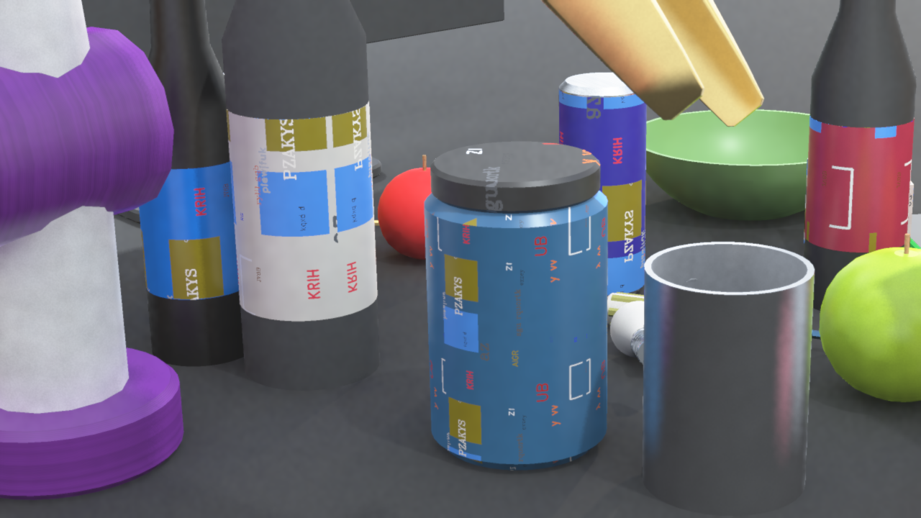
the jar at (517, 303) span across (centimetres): 8.5
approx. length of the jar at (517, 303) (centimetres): 15.9
